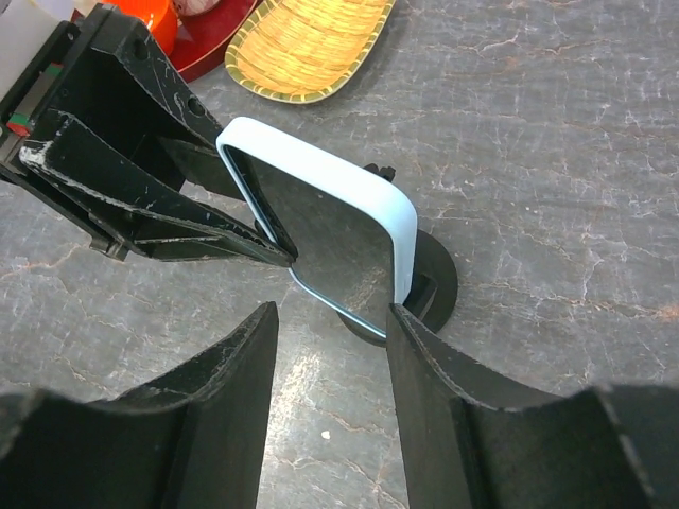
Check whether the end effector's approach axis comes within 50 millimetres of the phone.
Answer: yes
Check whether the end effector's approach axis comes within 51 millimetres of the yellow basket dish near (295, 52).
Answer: no
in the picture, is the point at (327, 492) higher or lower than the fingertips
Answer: lower
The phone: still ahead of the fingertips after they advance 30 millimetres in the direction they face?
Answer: no
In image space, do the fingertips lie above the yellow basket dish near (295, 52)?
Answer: no
